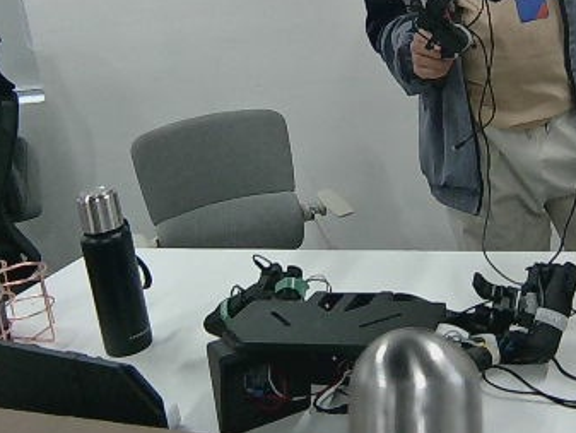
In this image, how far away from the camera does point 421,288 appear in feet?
4.041

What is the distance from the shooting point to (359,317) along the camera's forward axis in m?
0.893

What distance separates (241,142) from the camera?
7.390 feet

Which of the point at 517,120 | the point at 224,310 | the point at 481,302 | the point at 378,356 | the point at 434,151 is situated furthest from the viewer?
the point at 434,151

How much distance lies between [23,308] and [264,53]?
1.532m

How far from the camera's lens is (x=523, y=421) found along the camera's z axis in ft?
2.869

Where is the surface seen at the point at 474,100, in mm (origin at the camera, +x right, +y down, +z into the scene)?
(376, -234, 1562)

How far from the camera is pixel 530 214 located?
5.296ft

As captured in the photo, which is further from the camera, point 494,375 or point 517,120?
point 517,120

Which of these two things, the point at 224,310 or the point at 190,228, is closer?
the point at 224,310

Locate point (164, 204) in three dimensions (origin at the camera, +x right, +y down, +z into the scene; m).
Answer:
(-0.338, -0.035, 2.219)

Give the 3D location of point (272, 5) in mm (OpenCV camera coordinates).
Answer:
(-53, -707, 2624)

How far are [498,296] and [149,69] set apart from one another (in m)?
2.159

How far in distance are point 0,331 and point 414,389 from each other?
46.59 inches

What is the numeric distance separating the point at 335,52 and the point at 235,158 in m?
0.590

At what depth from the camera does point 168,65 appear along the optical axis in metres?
2.873

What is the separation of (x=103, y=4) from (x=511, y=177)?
186.9 cm

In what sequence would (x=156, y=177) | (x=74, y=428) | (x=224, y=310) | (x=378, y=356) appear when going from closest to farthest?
(x=378, y=356), (x=74, y=428), (x=224, y=310), (x=156, y=177)

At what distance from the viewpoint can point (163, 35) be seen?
2836 mm

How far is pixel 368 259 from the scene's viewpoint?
138.4 centimetres

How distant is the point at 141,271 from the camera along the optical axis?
4.341 feet

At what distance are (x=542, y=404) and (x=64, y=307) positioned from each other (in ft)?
2.746

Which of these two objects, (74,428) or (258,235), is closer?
(74,428)
